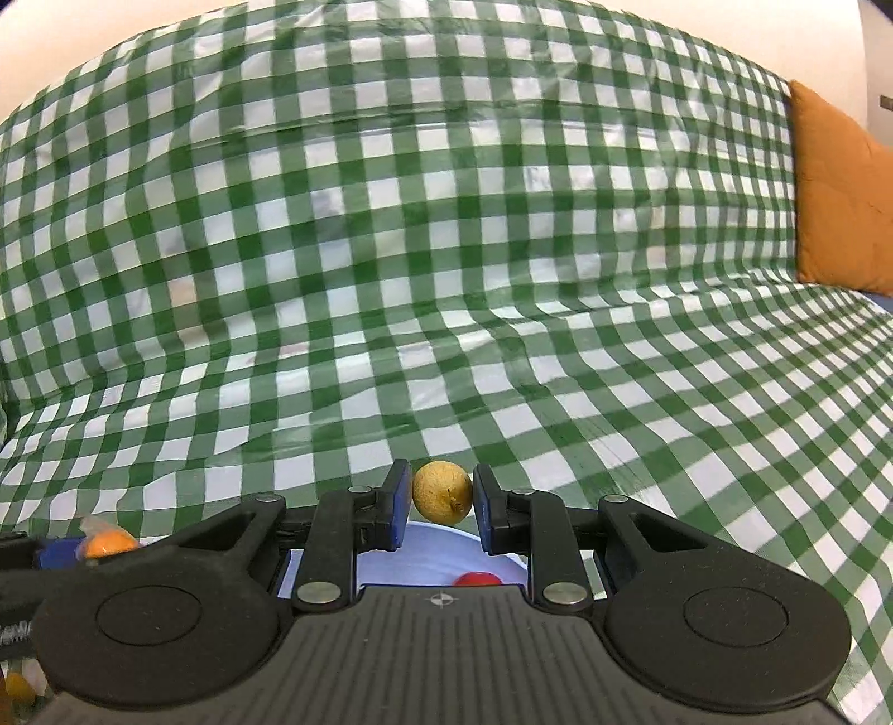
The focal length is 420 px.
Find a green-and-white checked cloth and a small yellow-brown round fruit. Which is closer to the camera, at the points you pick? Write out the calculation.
Green-and-white checked cloth: at (302, 245), depth ≈ 41.5 cm
Small yellow-brown round fruit: at (441, 487), depth ≈ 13.1 cm
Compare the depths: 13.1 < 41.5
Answer: small yellow-brown round fruit
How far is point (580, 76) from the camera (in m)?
0.406
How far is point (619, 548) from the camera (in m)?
0.073
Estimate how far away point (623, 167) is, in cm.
45.7
